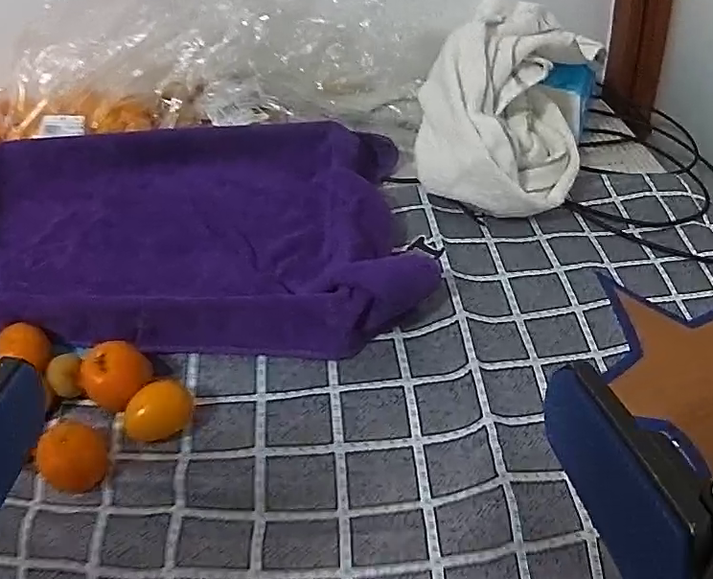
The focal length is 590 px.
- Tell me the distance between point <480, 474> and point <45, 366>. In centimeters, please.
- Approx. 26.7 cm
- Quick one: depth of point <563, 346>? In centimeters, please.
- Approx. 35.8 cm
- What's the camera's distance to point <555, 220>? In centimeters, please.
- Approx. 45.3 cm
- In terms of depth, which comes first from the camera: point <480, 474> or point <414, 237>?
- Point <480, 474>
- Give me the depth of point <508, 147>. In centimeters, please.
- Approx. 41.7 cm
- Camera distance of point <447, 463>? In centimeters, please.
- Approx. 30.9 cm
